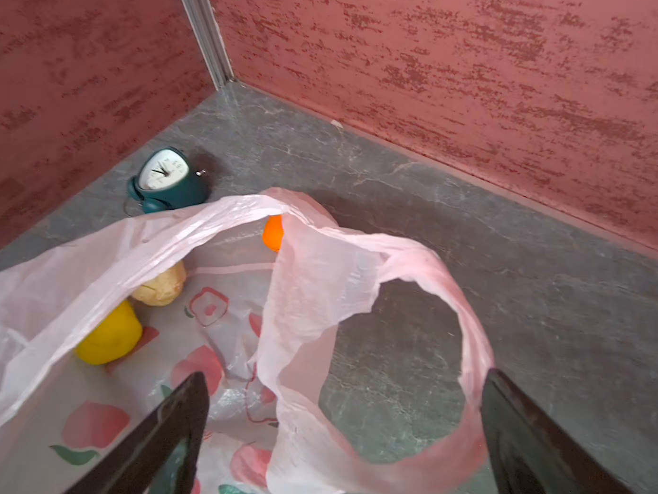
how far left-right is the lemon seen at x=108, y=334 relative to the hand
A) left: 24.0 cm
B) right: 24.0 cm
A)
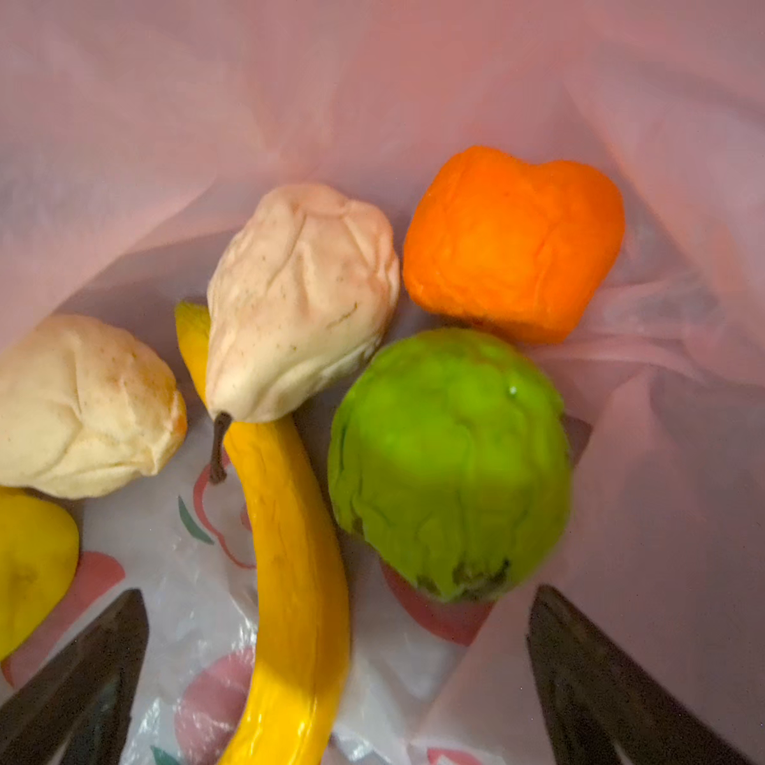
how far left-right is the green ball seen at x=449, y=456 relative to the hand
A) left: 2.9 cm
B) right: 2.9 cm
B)
